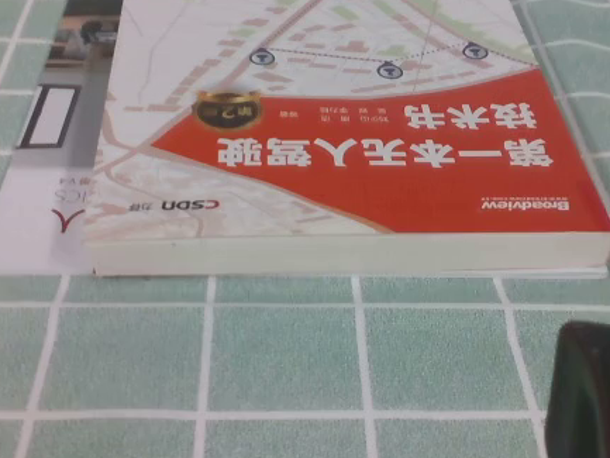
For this image, determine the depth of pixel <192, 244>.
A. 15.5 cm
B. 50.3 cm
C. 27.9 cm
Answer: C
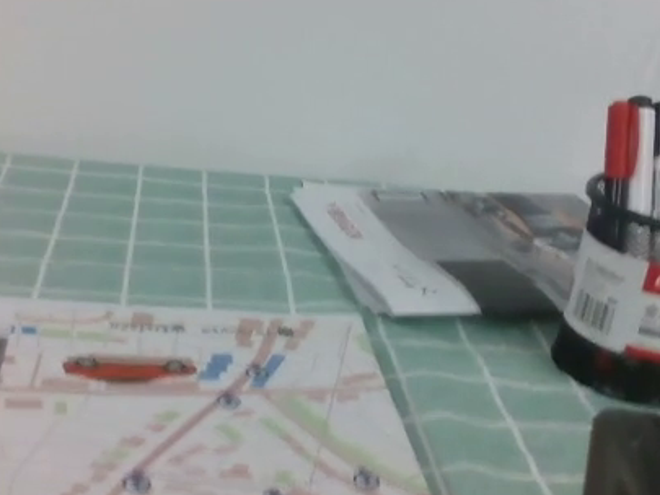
For this image, determine the depth of pixel <657, 85>.
A. 625.6 cm
B. 313.2 cm
C. 156.8 cm
D. 78.5 cm
Answer: D
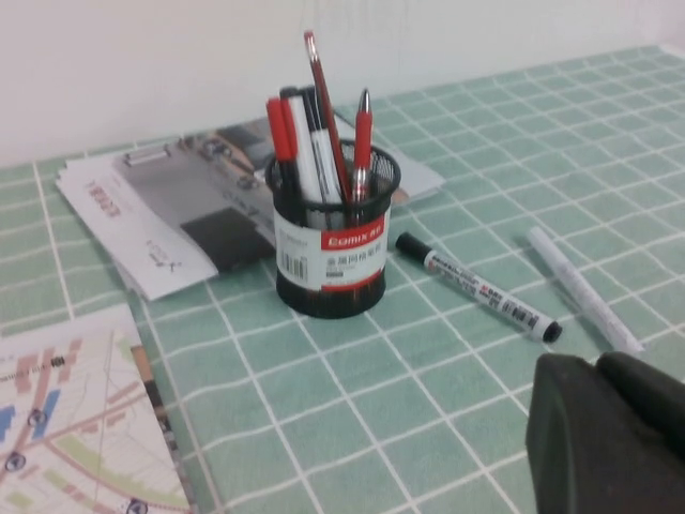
For this image, determine the depth of pixel <460, 191>.
A. 18.5 cm
B. 33.4 cm
C. 60.2 cm
D. 10.3 cm
Answer: C
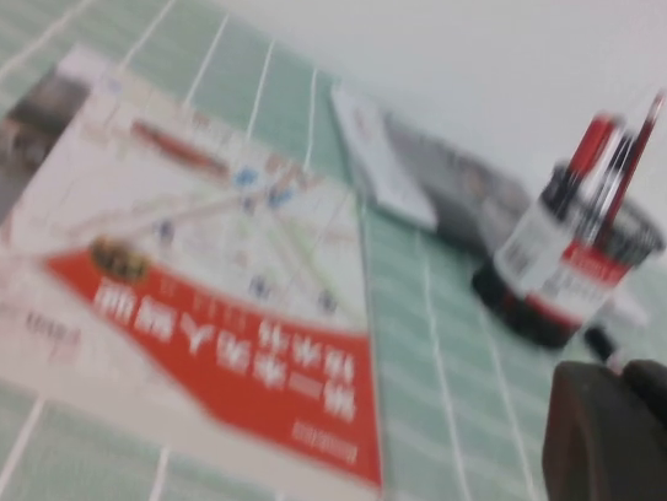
For this image, determine the depth of pixel <114, 64>.
A. 28.0 cm
B. 167.3 cm
C. 50.9 cm
D. 92.2 cm
Answer: C
